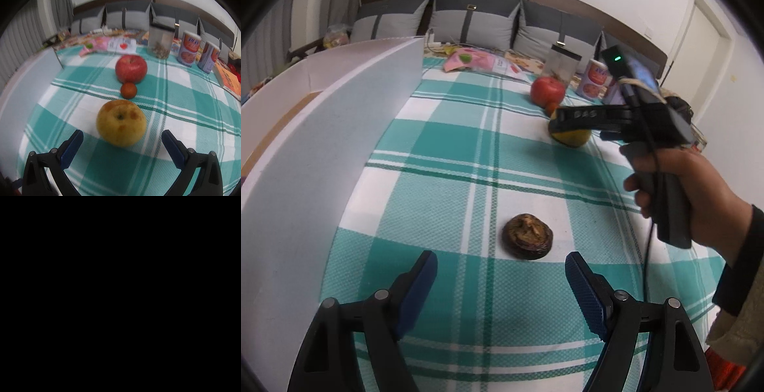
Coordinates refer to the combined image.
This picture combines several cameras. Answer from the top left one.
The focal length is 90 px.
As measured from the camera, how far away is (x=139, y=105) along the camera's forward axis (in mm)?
167

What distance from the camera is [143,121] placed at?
108 millimetres

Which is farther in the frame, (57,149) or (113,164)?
(113,164)

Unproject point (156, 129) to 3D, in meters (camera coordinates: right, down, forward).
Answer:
(0.057, 0.041, 0.141)

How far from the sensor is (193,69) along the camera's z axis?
0.230 metres

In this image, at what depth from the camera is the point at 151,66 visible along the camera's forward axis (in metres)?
0.236

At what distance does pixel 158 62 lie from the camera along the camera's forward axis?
0.818 feet

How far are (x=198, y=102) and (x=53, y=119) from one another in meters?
0.334

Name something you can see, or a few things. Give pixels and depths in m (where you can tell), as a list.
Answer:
- clear jar (160,40)
- book (227,81)
- bruised yellow fruit (121,123): 0.100 m
- red apple (131,68): 0.162 m
- small orange fruit (128,90): 0.164 m

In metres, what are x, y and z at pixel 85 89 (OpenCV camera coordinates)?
(-0.084, -0.031, 0.201)

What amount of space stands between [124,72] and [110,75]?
2.66 inches

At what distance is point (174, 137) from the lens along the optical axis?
84 mm

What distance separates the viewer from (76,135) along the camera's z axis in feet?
0.296

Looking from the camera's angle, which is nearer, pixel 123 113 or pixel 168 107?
pixel 123 113

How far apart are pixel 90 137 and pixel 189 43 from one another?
34.8 cm

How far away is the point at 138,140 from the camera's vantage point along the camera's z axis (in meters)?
0.105

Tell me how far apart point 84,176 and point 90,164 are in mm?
26

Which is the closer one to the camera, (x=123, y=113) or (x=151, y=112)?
(x=123, y=113)
